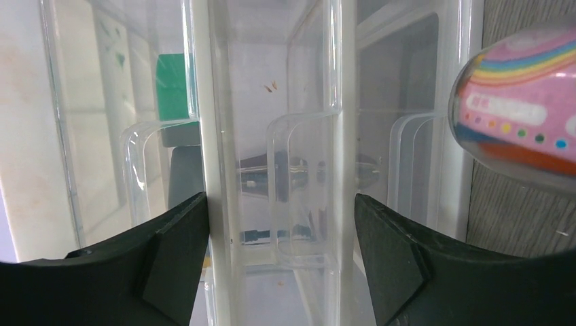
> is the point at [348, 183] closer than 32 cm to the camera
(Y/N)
Y
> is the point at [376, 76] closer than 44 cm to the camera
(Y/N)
Y
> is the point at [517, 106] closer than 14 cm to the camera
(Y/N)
Y
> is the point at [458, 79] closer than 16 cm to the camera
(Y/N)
Y
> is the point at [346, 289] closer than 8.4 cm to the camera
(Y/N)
N
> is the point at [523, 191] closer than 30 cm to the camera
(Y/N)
Y
